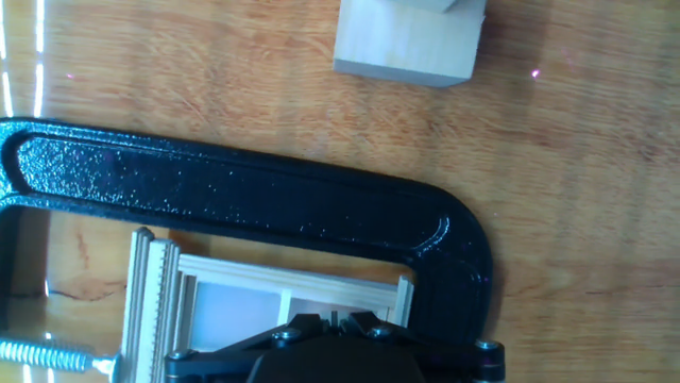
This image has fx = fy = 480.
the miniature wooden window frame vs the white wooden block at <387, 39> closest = white wooden block
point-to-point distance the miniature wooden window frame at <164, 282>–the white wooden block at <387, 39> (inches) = 6.5
